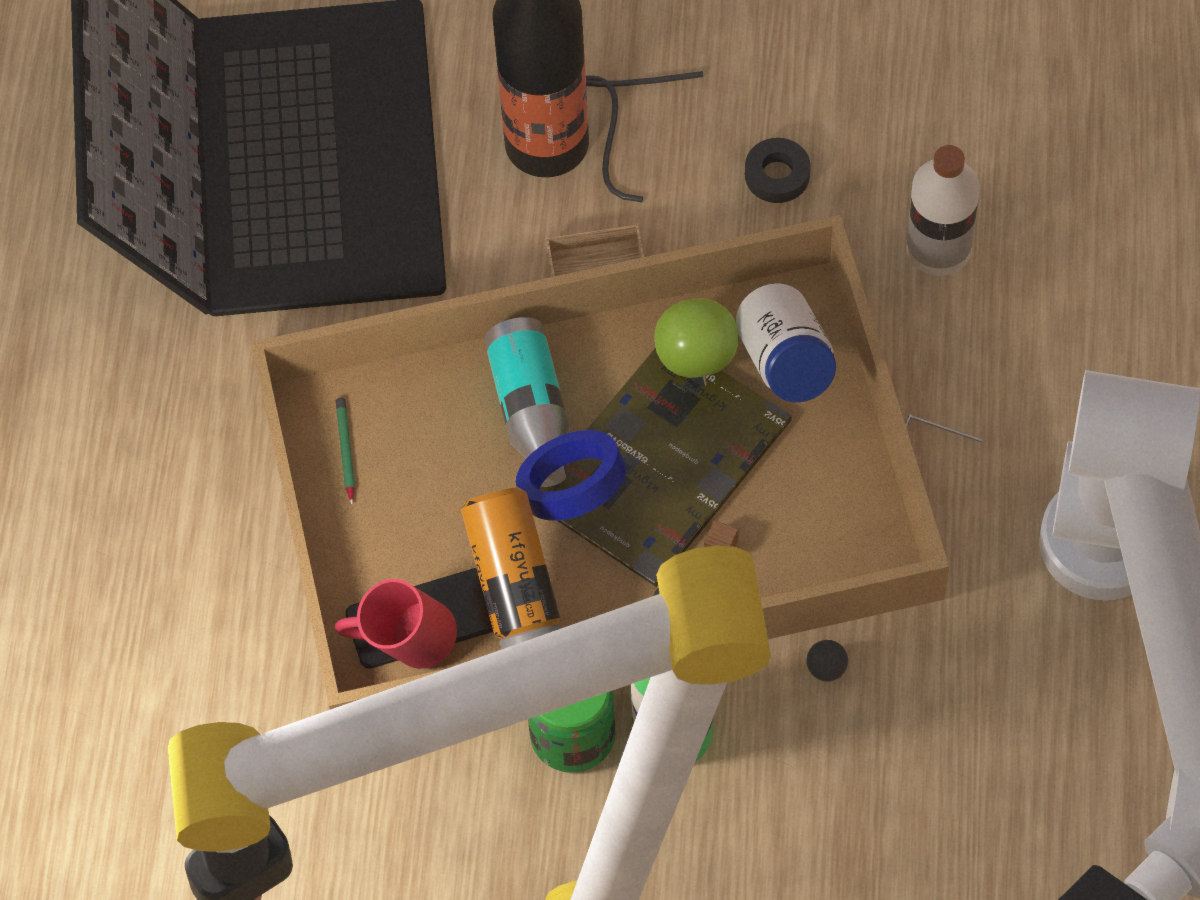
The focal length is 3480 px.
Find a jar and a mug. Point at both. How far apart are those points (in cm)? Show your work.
Jar: at (511, 566), depth ≈ 327.0 cm
Mug: at (403, 624), depth ≈ 334.7 cm
Offset across the image ≈ 12.1 cm
Depth offset = 334.7 − 327.0 = 7.7 cm
Total distance = √(offset across the image² + depth offset²) = √(12.1² + 7.7²) = 14.3 cm
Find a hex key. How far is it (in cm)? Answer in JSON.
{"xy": [941, 427], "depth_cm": 345.1}
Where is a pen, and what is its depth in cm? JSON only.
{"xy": [345, 447], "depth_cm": 344.7}
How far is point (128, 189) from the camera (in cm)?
344.2
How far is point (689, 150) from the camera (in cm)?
360.9
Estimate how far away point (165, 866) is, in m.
3.265
